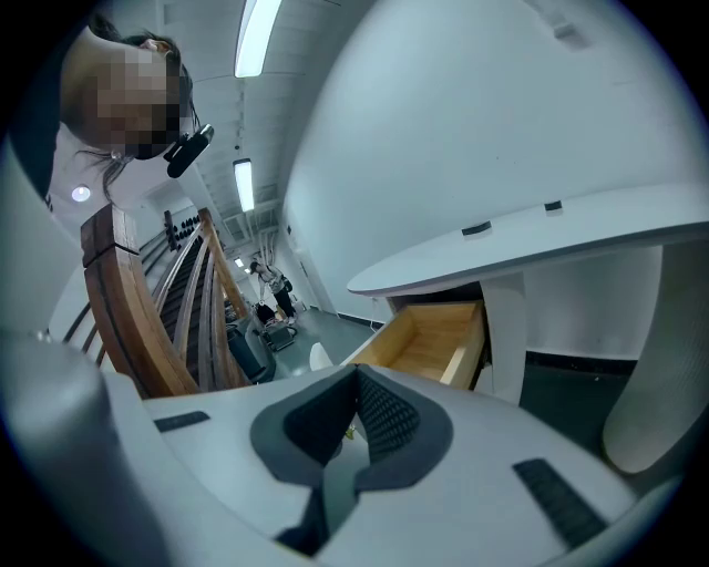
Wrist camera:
<question>Depth estimate for the open drawer at [432, 338], please. Report lengths in meters. Round it.</question>
<answer>approx. 0.4 m</answer>
<question>Please compute the straight-line distance between the spot at pixel [334, 197] and the open drawer at [432, 338]. Report lengths in meters. Round it.</question>
<answer>approx. 1.4 m</answer>
<question>depth from camera for the spot at pixel [215, 320]
Report lengths in meters. Round it.</question>
<answer>approx. 1.2 m</answer>
<question>What's the depth of the spot at pixel [328, 317] in this frame in meters? Round it.</question>
<answer>approx. 3.1 m</answer>
<question>Quick one: depth of the spot at pixel [334, 197] in meters? Round it.</question>
<answer>approx. 1.4 m</answer>
<question>distance from the spot at pixel [228, 254] to the spot at pixel [267, 240] in meters? Round it.</question>
<answer>approx. 1.1 m</answer>
